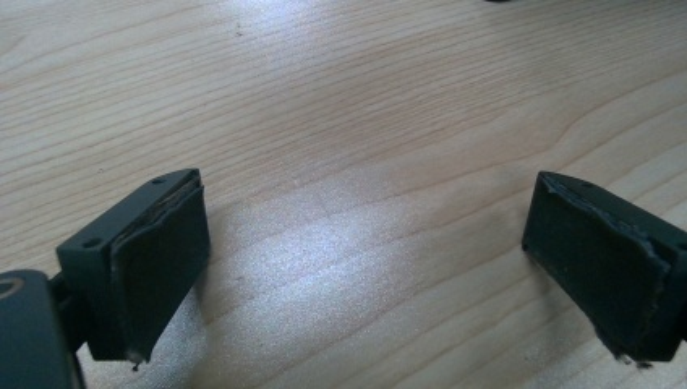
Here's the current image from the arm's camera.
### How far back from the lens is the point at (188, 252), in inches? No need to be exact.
3 in

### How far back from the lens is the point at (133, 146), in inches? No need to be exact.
4 in

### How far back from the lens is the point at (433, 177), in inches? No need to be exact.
4 in

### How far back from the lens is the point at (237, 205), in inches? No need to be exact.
4 in

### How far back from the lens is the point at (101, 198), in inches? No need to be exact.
4 in

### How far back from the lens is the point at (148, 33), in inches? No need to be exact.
5 in

